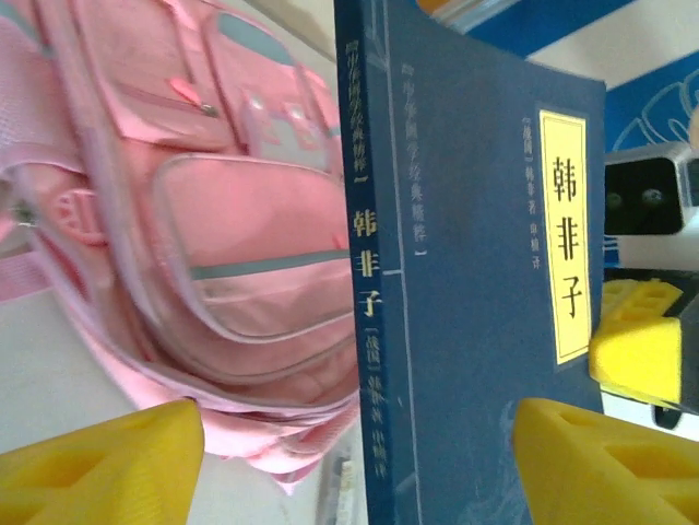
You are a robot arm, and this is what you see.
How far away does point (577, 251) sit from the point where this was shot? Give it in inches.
6.5

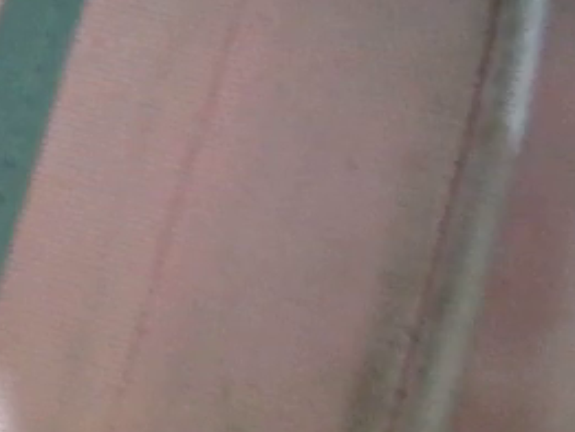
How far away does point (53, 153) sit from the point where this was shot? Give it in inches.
3.8

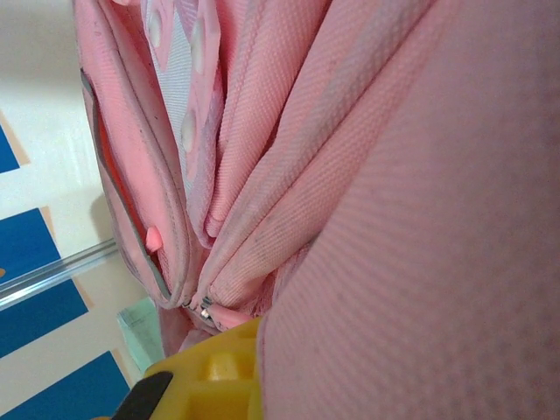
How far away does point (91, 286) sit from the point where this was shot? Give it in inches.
33.8

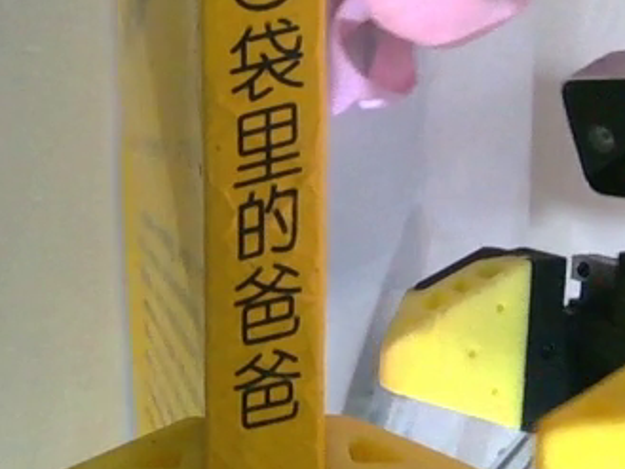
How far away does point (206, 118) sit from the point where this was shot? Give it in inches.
2.6

